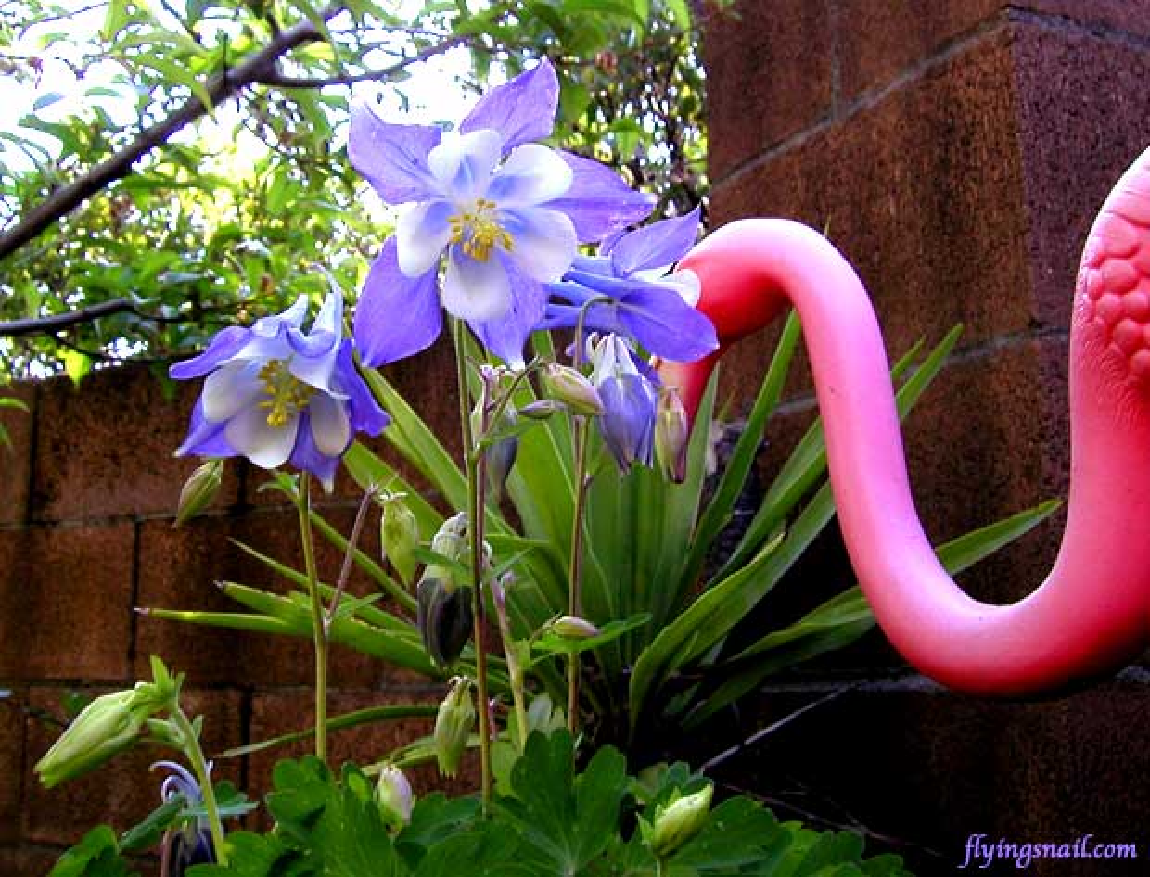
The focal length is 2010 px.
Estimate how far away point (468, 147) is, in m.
0.495
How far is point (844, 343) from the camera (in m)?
0.702
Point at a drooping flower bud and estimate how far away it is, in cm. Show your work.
Location: (446, 596)
Opposite edges: (440, 666), (451, 518)
Size in pixels = sqrt((451 - 440)^2 + (666 - 518)^2) = 148 px
Real size ≈ 3.8 cm
Distance from the camera = focal length * real size / size in pixels = 2010 * 3.8 / 148 = 51.6 cm
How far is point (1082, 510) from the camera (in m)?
0.588
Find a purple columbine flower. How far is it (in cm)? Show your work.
Location: (477, 219)
Opposite edges: (362, 353), (555, 78)
Size in pixels = sqrt((555 - 362)^2 + (353 - 78)^2) = 336 px
Real size ≈ 8.4 cm
Distance from the camera = focal length * real size / size in pixels = 2010 * 8.4 / 336 = 50.2 cm
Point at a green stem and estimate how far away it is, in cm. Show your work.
Location: (475, 564)
Opposite edges: (457, 319), (486, 813)
Size in pixels = sqrt((486 - 457)^2 + (813 - 319)^2) = 495 px
Real size ≈ 12.3 cm
Distance from the camera = focal length * real size / size in pixels = 2010 * 12.3 / 495 = 49.9 cm
